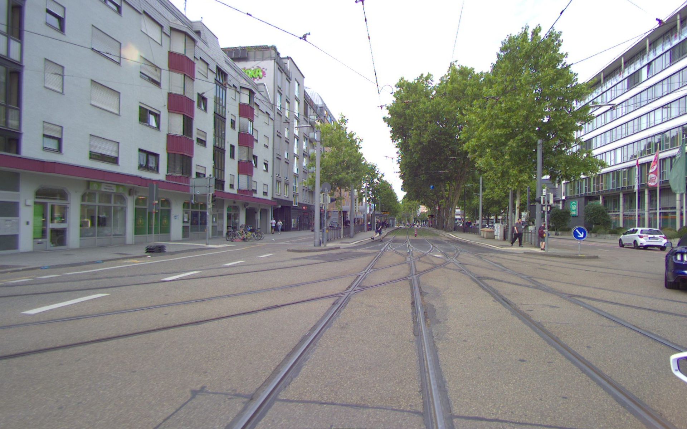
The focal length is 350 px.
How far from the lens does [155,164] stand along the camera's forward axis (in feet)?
77.2

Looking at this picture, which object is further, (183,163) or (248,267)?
(183,163)

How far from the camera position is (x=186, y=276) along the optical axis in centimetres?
851

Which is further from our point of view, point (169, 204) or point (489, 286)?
point (169, 204)

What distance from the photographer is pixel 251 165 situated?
36.6 m

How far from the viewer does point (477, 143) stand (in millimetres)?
25386

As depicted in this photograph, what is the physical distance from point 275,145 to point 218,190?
1804 centimetres

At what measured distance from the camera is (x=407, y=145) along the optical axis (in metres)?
47.3

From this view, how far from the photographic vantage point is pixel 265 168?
42.5m

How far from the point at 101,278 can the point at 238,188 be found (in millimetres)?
27637

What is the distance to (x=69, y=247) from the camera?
15.8 meters

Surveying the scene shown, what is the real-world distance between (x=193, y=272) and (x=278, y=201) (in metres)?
38.4

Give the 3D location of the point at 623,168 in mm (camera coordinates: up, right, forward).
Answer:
(6749, 40020, 50870)

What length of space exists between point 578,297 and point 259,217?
39932 millimetres

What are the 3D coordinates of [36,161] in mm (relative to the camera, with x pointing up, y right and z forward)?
(2263, -13012, 14800)

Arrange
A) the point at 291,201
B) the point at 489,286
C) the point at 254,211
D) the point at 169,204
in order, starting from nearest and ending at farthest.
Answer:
the point at 489,286 < the point at 169,204 < the point at 254,211 < the point at 291,201

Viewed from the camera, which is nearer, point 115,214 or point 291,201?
point 115,214

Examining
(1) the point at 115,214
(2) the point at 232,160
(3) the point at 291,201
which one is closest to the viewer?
(1) the point at 115,214

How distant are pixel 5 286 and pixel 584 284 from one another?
1253 centimetres

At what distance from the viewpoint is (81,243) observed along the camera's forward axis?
707 inches

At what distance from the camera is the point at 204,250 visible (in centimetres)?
1638

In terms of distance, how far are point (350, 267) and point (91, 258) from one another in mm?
9151

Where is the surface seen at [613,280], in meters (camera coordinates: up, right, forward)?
(-1.58, 6.92, 9.11)
